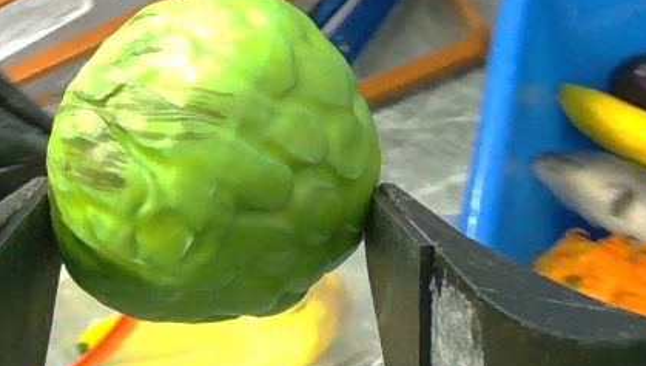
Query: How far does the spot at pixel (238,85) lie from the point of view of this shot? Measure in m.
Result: 0.116
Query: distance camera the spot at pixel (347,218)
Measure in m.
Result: 0.132
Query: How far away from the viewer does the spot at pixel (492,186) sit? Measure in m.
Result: 0.376
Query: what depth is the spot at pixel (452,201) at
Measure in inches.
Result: 20.5
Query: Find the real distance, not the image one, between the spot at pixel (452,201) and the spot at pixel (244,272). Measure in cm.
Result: 41.3
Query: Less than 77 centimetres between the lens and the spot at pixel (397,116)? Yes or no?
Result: yes
